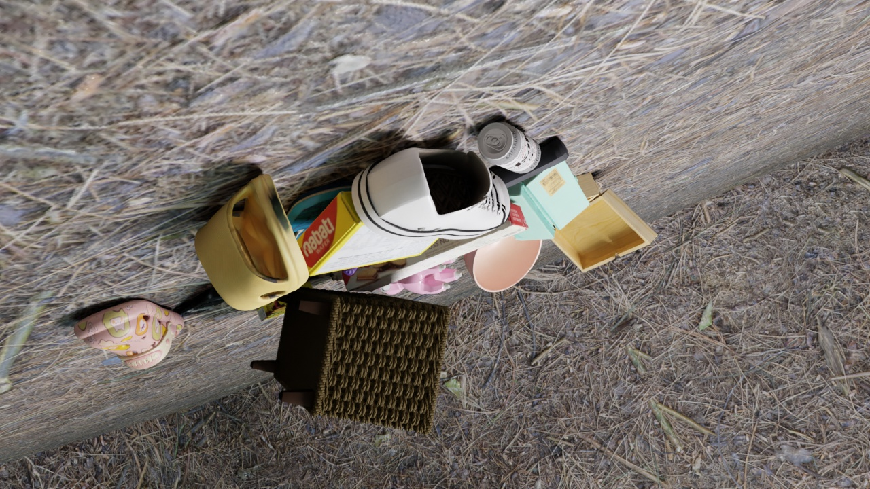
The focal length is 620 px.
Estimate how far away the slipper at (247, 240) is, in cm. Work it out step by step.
Opposite edges: (242, 187), (294, 291)
True size parallel to the image plane ≈ 11.4 cm
Size in the image = √((294 − 242)² + (291 − 187)²) = 116 px
Distance from the camera = focal length × true size / size in the image = 620 × 11.4 / 116 = 60.9 cm
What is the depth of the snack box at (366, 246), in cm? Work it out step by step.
Opposite edges: (305, 262), (436, 238)
True size parallel to the image plane ≈ 14.8 cm
Size in the image = √((436 − 305)² + (262 − 238)²) = 133 px
Distance from the camera = focal length × true size / size in the image = 620 × 14.8 / 133 = 69.0 cm
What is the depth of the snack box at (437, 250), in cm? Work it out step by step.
Opposite edges: (345, 287), (523, 216)
True size parallel to the image plane ≈ 27.7 cm
Size in the image = √((523 − 345)² + (287 − 216)²) = 192 px
Distance from the camera = focal length × true size / size in the image = 620 × 27.7 / 192 = 89.4 cm
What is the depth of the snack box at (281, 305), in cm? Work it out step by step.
Opposite edges: (259, 316), (311, 287)
True size parallel to the image plane ≈ 11.0 cm
Size in the image = √((311 − 259)² + (316 − 287)²) = 60 px
Distance from the camera = focal length × true size / size in the image = 620 × 11.0 / 60 = 113.7 cm
